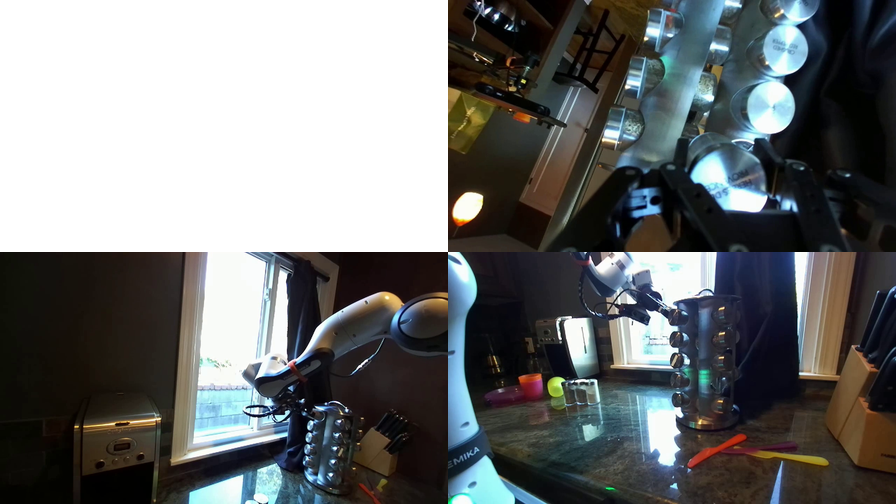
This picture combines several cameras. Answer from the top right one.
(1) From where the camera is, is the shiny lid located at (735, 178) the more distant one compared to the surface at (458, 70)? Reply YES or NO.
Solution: NO.
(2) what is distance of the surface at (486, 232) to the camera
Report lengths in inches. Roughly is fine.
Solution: 123in.
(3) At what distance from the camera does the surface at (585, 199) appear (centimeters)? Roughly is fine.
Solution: 81cm.
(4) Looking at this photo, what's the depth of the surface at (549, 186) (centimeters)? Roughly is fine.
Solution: 356cm.
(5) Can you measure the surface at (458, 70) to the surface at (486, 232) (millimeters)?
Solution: 2104mm.
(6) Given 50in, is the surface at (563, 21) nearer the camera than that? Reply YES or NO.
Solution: NO.
